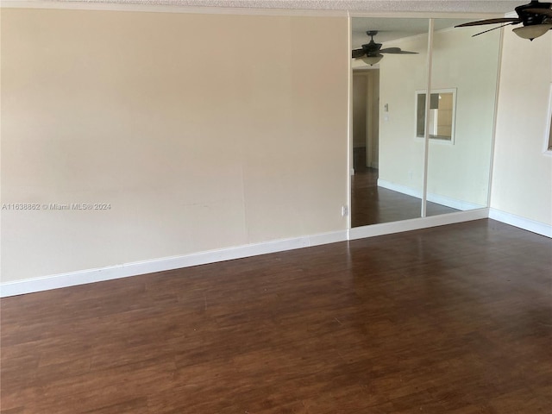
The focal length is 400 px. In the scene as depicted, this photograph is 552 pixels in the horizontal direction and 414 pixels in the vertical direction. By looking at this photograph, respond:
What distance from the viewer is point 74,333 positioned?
2918mm

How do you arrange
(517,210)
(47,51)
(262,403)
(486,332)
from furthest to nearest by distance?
(517,210) → (47,51) → (486,332) → (262,403)

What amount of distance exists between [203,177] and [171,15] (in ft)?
4.71

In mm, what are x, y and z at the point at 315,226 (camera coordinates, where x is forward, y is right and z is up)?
(4426, 429, -212)

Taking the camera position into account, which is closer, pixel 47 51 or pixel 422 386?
pixel 422 386

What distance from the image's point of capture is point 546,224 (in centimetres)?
446

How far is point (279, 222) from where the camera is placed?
4254mm

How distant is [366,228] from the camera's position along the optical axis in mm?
4672

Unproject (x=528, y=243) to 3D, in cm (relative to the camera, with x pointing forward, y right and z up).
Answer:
(429, 267, -39)

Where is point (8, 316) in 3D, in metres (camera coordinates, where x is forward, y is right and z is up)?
(3.18, -2.10, -0.86)

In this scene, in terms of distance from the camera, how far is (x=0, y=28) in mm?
3102

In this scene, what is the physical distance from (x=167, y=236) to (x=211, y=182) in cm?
67

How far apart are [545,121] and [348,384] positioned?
3750 mm

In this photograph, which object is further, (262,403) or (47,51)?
(47,51)

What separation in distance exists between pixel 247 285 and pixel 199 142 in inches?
55.3

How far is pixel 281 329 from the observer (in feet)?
9.36

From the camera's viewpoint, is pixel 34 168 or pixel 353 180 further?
pixel 353 180

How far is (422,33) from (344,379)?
12.7 ft

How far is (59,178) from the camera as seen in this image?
344cm

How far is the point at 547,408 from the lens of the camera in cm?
203

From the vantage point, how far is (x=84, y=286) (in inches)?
143

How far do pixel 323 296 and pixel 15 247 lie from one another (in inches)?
104

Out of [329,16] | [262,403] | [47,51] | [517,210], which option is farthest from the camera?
[517,210]
